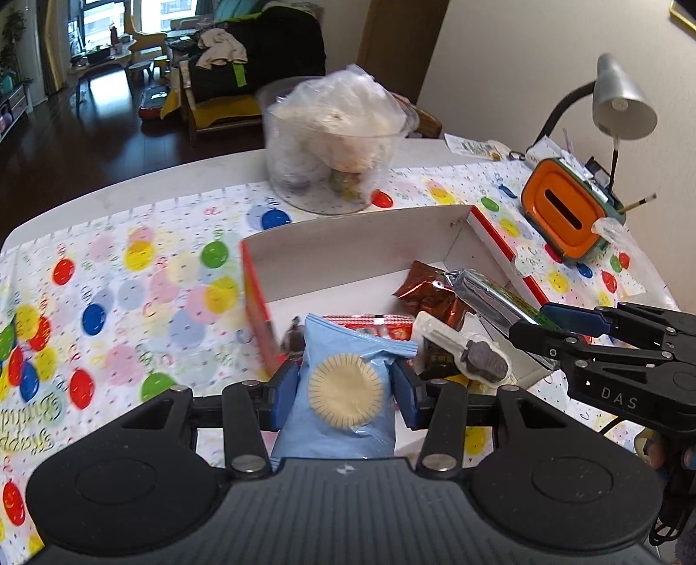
> Determine whether the balloon-print cloth at (131, 283) is positioned at a distance of less than 70 cm from the camera.
yep
> Length of the straight line joining the balloon-print cloth at (131, 283) and the orange tissue holder at (566, 209)? Round it.
71 cm
> If I'm looking through this camera, how far away is the light blue biscuit packet at (344, 374)? Round it.
14 cm
> Distance of the red-and-white box at (357, 244) relative to the red checked packet at (379, 324)? Round it.
9 cm
> Camera-to-red-and-white box at (357, 244) range? Round it.
35 cm
